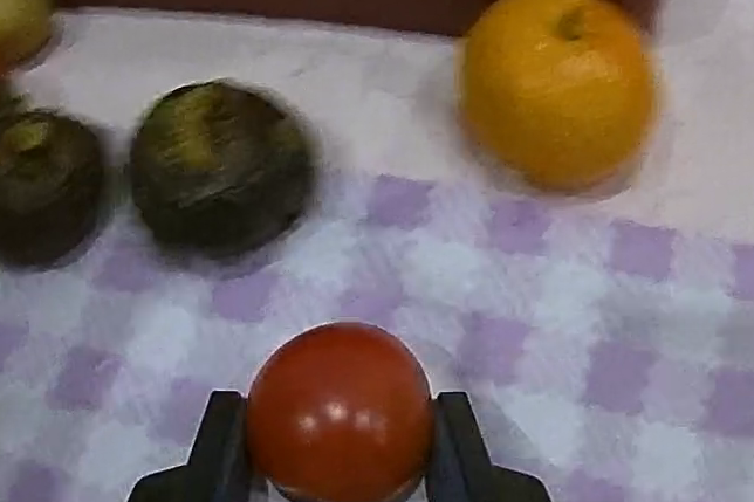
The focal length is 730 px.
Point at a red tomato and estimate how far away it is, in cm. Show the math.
Position in the image: (337, 426)
Opposite edges: (252, 386), (429, 444)
Span in the image = sqrt((429 - 252)^2 + (444 - 386)^2) = 186 px
Actual span: about 2.9 cm
Depth = focal length * actual span / span in the image = 730 * 2.9 / 186 = 11.4 cm
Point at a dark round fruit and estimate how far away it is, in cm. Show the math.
Position in the image: (220, 167)
Opposite edges: (130, 152), (312, 187)
Span in the image = sqrt((312 - 130)^2 + (187 - 152)^2) = 185 px
Actual span: about 3.6 cm
Depth = focal length * actual span / span in the image = 730 * 3.6 / 185 = 14.2 cm
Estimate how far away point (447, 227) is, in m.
0.14
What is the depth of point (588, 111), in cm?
12.4
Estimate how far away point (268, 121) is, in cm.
13.8
